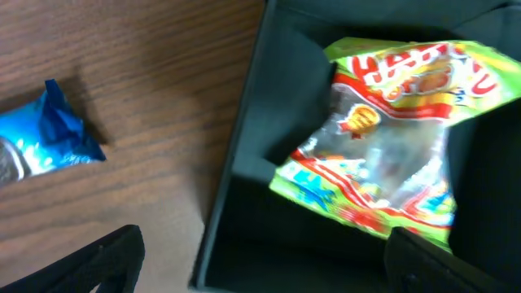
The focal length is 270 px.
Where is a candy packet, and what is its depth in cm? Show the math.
Position in the image: (364, 174)
Edge pixels: (359, 228), (435, 42)
Apparent size = √((435 − 359)² + (228 − 42)²) = 201 px
True size ≈ 13.6 cm
Distance from the camera = focal length × true size / apparent size = 270 × 13.6 / 201 = 18.3 cm
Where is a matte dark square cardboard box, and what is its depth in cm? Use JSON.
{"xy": [278, 249], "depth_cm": 20.6}
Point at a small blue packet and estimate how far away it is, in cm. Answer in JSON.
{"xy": [47, 143], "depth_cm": 15.5}
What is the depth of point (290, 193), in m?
0.20
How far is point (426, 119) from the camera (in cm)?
17.2
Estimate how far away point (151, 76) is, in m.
0.19
